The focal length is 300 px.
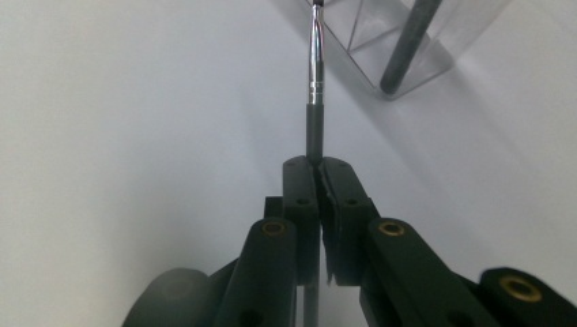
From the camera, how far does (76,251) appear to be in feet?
0.524

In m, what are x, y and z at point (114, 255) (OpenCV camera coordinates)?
(-0.094, 0.050, 0.159)

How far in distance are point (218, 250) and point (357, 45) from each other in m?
0.149

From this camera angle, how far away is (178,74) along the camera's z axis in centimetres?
19.1

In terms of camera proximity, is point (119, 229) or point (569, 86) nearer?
point (119, 229)

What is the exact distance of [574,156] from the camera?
0.558 ft

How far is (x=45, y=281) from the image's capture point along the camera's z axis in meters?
0.156

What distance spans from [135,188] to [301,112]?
10.7 cm

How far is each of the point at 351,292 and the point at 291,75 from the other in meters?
0.131

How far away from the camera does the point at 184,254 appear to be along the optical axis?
0.159 meters

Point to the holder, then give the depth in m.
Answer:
(370, 52), 0.186 m

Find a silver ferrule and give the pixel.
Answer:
(313, 67)

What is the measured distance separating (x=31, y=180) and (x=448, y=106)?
0.252m

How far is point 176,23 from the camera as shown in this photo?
0.202 m

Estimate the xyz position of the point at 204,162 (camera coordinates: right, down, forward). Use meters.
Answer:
(-0.049, 0.000, 0.173)

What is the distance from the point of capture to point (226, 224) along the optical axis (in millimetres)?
163

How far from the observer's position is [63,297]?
0.153m

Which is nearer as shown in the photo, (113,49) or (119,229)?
(119,229)
